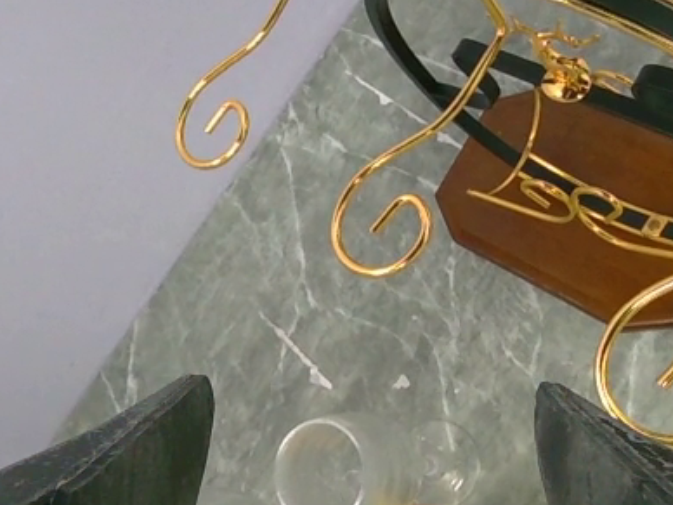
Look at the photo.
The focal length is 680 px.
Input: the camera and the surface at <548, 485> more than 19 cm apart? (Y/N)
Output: N
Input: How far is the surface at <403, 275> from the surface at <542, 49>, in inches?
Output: Close to 11 in.
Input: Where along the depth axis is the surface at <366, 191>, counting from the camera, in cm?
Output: Depth: 60 cm.
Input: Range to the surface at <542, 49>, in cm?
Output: I'd estimate 30 cm.
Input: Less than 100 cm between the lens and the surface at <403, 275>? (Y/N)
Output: Y
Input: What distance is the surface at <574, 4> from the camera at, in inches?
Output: Maybe 9 in.
